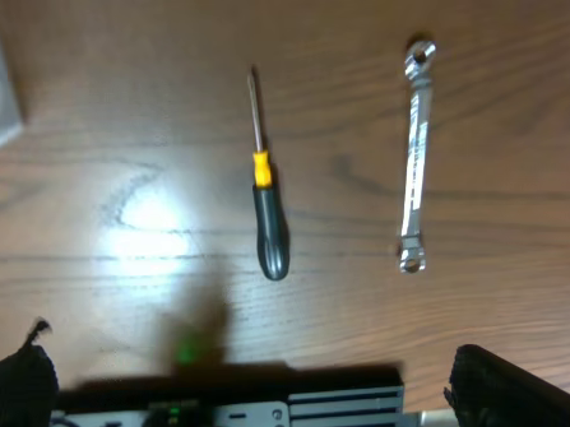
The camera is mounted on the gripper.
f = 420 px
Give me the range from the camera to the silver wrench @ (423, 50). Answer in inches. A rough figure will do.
about 10 inches

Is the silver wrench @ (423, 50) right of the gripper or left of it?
right

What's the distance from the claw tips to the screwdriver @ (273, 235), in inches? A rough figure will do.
about 8 inches

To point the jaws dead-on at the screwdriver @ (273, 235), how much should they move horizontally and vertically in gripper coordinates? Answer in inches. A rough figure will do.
1 inch to the right / 2 inches down

